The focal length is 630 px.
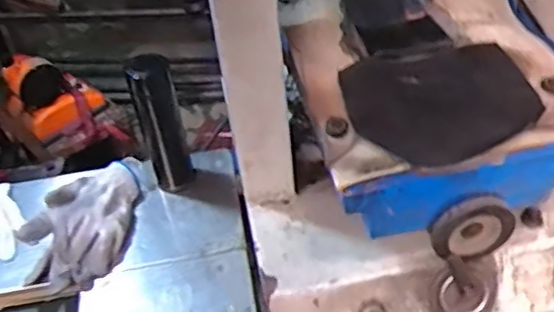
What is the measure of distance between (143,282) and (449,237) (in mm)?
461

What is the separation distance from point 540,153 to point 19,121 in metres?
1.743

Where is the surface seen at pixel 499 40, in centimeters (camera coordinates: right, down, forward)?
(28.8, -15.0, 81.0)

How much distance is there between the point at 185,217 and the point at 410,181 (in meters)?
0.457

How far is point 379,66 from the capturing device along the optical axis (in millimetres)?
784

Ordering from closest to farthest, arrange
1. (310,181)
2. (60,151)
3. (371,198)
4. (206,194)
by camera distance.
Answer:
(371,198), (310,181), (206,194), (60,151)

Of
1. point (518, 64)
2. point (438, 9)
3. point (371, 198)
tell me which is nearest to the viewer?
point (371, 198)

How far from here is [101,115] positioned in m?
2.113

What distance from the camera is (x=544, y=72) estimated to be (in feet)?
2.516

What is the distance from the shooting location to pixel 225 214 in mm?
1015

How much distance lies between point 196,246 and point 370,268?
0.965 feet

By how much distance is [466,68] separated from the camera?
0.780m

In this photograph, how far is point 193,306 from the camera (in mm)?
891

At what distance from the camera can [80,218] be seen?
951mm

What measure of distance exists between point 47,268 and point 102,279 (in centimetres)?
8.4

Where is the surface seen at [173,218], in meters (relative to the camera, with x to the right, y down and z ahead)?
(-0.170, 0.103, 1.044)

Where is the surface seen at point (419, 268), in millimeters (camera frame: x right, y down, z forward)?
(185, 146, 820)

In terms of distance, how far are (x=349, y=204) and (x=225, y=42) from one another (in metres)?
0.252

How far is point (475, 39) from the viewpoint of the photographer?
810mm

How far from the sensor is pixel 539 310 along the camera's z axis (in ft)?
2.811

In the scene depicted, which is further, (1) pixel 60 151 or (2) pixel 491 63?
(1) pixel 60 151

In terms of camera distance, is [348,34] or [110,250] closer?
[348,34]

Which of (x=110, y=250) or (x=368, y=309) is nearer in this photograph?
(x=368, y=309)
